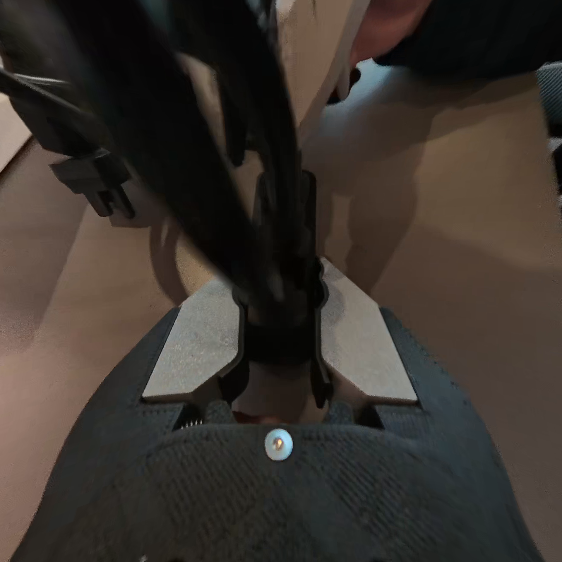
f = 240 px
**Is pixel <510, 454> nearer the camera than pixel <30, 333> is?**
yep

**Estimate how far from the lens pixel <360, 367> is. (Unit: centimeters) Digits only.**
7.0

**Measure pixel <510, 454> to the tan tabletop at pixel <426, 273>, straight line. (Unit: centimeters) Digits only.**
10.5

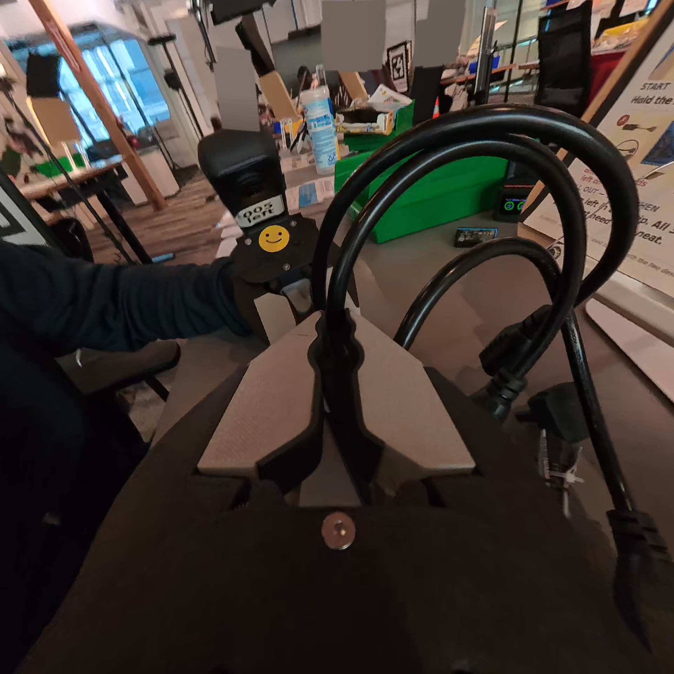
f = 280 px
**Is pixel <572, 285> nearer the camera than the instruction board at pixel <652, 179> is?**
yep

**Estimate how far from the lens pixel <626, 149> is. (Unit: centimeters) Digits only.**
19.1

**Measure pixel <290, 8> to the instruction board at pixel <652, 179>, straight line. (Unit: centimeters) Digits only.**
717.8

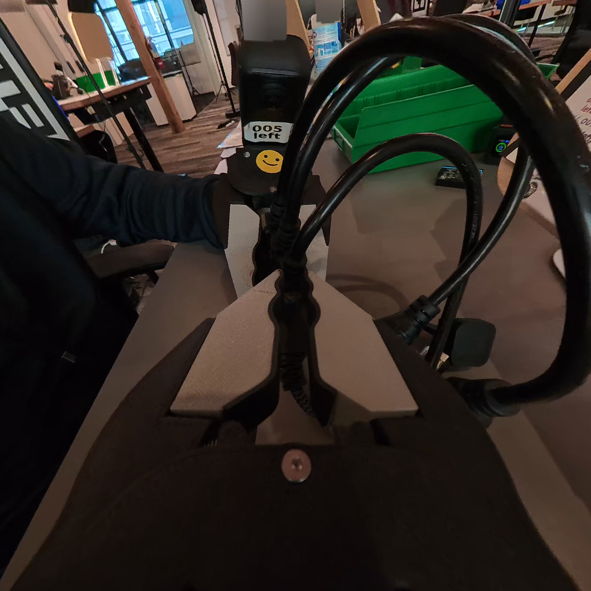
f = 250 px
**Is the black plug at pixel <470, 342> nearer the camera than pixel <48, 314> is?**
yep

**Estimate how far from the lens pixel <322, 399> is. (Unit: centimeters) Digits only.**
7.2

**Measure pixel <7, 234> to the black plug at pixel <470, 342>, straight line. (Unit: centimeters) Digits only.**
45.4

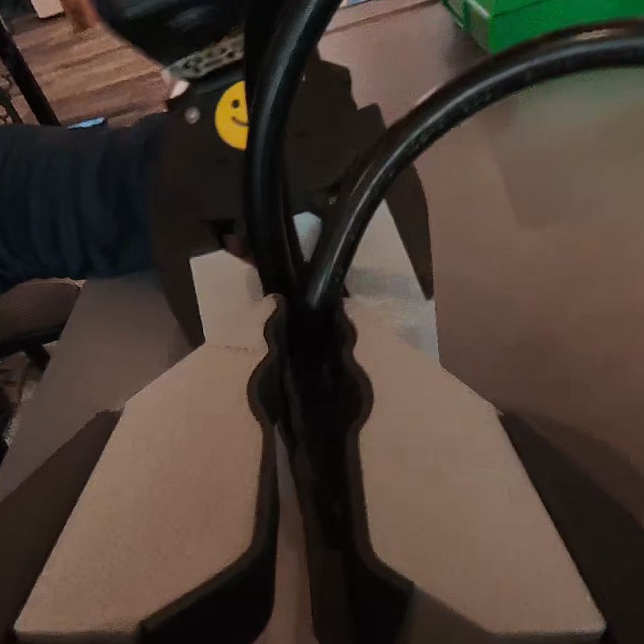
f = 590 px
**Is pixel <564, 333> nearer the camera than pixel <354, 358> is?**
nope

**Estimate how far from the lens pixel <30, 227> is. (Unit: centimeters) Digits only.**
36.4

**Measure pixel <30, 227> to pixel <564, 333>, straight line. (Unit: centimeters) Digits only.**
30.9

